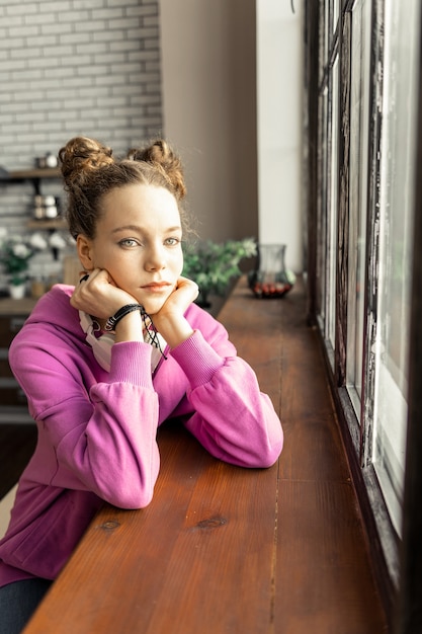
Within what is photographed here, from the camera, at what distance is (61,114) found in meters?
4.70

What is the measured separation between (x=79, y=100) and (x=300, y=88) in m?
1.98

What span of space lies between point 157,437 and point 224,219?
9.80 feet

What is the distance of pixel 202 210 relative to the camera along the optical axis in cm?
410

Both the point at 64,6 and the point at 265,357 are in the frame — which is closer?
the point at 265,357

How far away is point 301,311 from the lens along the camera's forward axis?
8.64 ft

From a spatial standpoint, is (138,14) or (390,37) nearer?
(390,37)

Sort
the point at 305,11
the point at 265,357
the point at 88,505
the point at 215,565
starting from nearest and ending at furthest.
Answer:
the point at 215,565
the point at 88,505
the point at 265,357
the point at 305,11

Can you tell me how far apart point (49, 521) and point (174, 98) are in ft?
11.2

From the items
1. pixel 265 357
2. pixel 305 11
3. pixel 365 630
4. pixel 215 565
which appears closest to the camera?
pixel 365 630

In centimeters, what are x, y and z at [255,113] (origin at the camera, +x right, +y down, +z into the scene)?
(29, -132, 398)

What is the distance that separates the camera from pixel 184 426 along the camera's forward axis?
1.31m

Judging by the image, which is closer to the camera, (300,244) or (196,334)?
(196,334)

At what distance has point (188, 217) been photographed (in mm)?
1487

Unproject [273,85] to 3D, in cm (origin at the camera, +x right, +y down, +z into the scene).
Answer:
(35, -128, 340)

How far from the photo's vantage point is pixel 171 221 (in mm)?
1169

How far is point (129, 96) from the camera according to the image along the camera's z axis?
4.57 metres

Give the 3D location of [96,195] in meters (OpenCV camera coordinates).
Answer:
(-0.22, -0.23, 1.18)

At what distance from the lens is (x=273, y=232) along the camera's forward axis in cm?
357

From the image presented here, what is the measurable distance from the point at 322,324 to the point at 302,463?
1091mm

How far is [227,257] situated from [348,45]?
74.1 inches

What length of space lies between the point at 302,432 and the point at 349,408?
112mm

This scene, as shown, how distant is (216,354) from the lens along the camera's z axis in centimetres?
117
